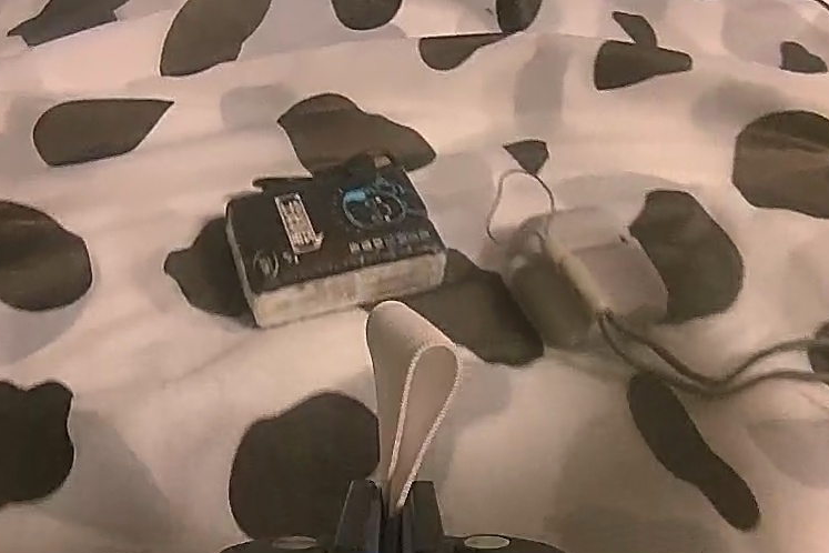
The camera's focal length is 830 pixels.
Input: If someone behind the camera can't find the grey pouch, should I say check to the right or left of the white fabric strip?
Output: right
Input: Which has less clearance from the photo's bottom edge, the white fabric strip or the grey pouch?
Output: the white fabric strip
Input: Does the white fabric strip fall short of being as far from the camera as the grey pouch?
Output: yes
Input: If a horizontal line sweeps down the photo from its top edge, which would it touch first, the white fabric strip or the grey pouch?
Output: the grey pouch
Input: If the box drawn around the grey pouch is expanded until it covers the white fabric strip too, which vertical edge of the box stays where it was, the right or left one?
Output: right
